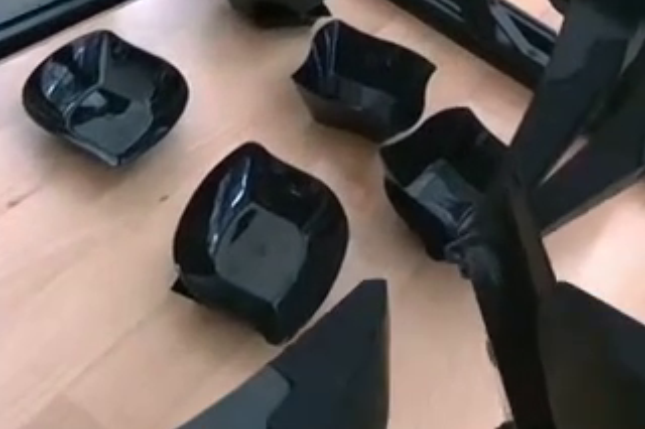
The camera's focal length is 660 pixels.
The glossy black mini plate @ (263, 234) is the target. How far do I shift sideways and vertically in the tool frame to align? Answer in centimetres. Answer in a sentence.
Shift 9.2 cm to the left and 10.1 cm down.
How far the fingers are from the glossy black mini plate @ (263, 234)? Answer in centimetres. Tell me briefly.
roughly 30.4 cm
